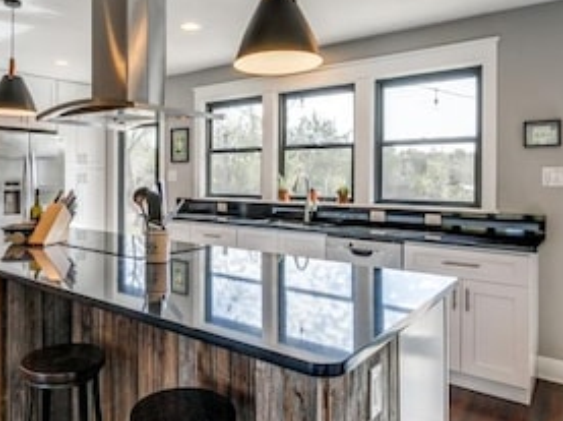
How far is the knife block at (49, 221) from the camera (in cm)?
277.0
